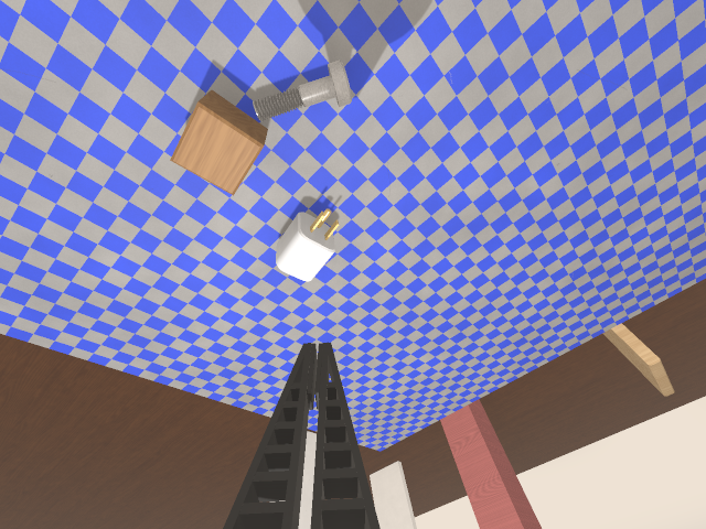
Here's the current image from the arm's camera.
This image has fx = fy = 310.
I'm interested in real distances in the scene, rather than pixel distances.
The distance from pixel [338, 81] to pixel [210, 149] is 0.08 metres.
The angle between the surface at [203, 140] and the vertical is 90 deg.
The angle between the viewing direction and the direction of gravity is 39 deg.
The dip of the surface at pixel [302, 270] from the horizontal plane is 0 deg.
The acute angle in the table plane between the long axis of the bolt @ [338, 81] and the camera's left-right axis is 15 deg.
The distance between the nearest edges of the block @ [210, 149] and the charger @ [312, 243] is 0.05 metres.
